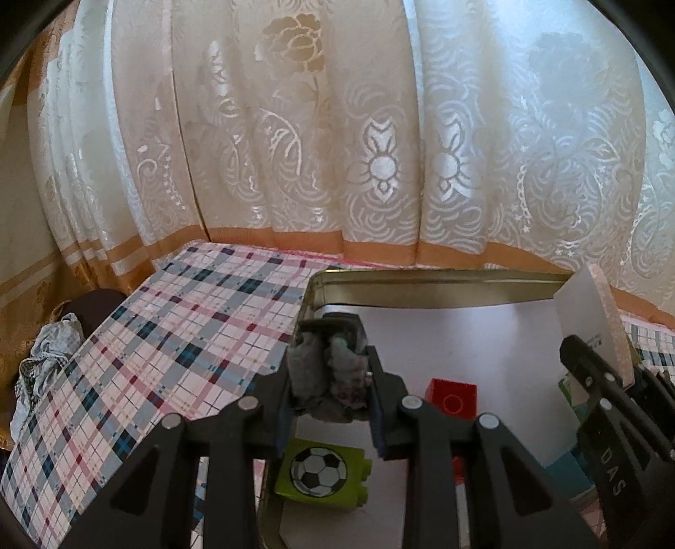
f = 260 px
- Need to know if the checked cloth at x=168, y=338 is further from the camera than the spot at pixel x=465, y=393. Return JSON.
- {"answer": true}
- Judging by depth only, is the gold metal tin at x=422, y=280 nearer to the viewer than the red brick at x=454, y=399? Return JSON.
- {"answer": false}
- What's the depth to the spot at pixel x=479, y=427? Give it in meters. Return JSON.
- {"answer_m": 0.060}
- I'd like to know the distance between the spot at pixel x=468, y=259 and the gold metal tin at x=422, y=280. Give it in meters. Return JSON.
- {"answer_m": 0.082}
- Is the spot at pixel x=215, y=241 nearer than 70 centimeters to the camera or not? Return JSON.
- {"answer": true}
